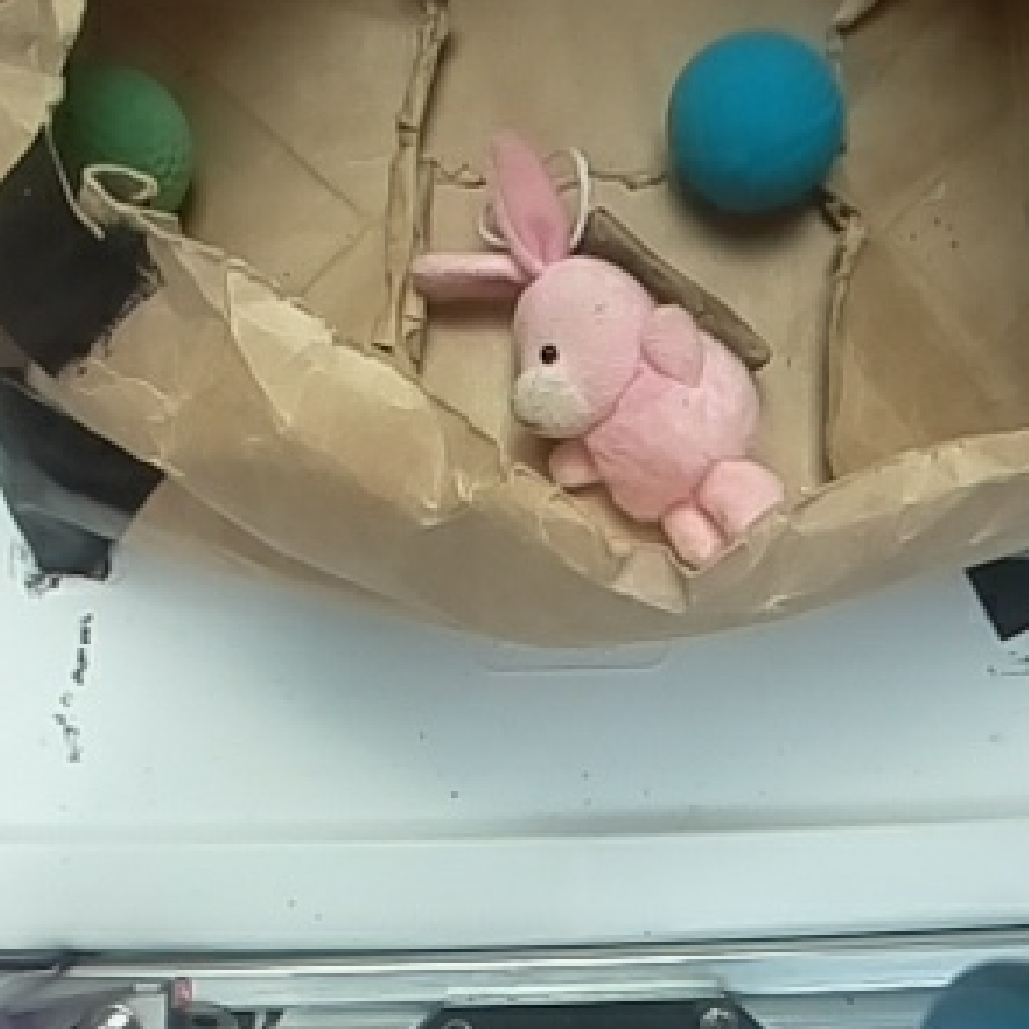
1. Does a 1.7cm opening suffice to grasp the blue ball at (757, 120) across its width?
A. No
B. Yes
A. No
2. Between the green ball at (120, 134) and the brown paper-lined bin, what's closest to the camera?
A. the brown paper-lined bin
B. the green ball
A. the brown paper-lined bin
